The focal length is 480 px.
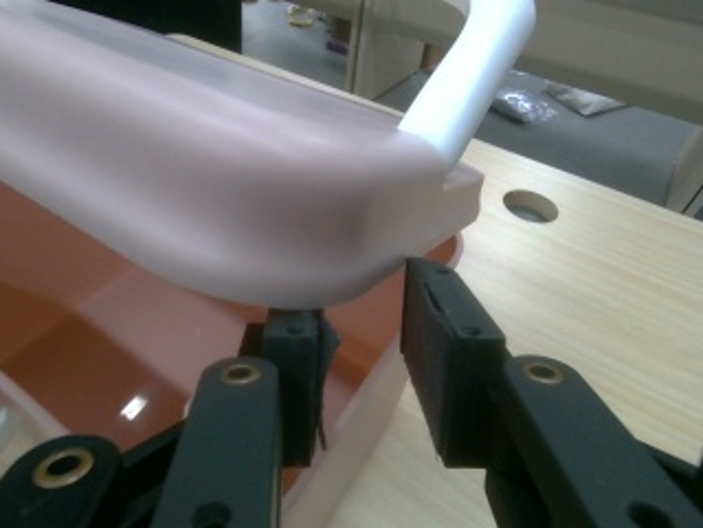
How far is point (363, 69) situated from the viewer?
1.76 meters

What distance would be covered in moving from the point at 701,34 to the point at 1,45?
1.63 metres

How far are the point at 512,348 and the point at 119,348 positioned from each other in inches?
9.92

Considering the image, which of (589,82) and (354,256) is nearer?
(354,256)

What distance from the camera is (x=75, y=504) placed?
1.93 inches

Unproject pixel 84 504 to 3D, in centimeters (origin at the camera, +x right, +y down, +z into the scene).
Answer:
(-2.9, 2.6, 4.9)

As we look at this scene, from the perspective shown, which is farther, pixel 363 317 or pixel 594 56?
pixel 594 56

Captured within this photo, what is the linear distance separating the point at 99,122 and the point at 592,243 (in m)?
0.41

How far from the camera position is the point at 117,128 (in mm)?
84

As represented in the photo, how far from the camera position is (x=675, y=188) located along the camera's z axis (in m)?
1.64

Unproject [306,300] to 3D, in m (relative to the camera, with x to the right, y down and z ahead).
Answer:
(-0.008, 0.007, 0.087)

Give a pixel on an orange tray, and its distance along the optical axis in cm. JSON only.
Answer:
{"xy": [18, 289], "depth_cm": 26.1}

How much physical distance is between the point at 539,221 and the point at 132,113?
0.43 metres

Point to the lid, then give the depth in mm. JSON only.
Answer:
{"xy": [126, 155], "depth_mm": 84}

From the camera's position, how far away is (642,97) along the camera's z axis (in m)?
1.44

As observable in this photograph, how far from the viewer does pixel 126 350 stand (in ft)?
0.93

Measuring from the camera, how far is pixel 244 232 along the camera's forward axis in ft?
0.27

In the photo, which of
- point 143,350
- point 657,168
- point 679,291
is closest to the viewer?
point 143,350

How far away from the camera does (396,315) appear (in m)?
0.29
